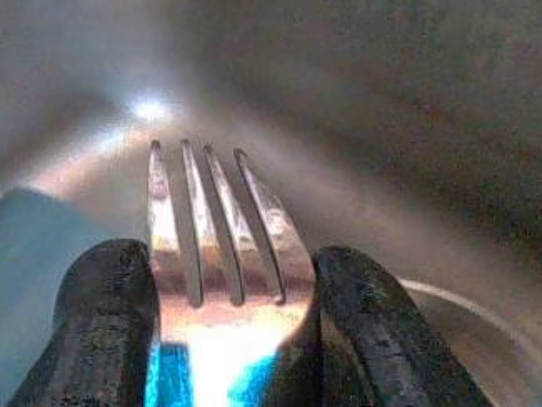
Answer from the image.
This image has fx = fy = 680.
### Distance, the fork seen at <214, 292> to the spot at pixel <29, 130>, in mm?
227 mm

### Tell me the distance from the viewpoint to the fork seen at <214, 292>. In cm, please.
9.5 cm

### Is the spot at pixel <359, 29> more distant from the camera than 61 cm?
no

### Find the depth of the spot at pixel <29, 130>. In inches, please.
11.6 in

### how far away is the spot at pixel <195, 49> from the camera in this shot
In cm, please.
31.3 cm

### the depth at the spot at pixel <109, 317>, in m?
0.077 m

